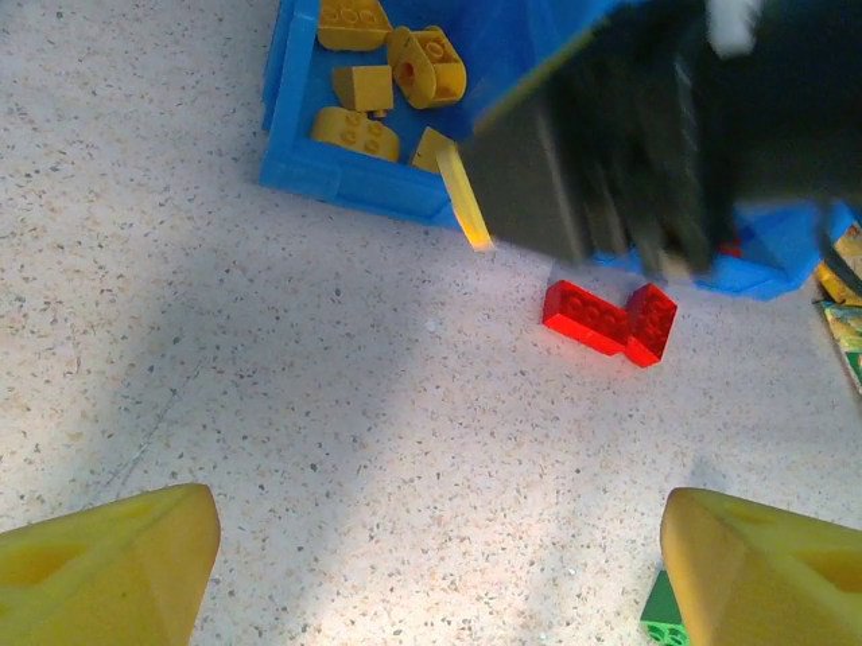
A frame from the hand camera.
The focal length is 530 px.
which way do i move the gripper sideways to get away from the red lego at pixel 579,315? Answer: left
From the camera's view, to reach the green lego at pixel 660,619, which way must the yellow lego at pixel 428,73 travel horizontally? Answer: right
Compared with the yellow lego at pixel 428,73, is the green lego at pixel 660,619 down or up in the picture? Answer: down
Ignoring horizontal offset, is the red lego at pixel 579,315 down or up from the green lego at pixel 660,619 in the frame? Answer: up
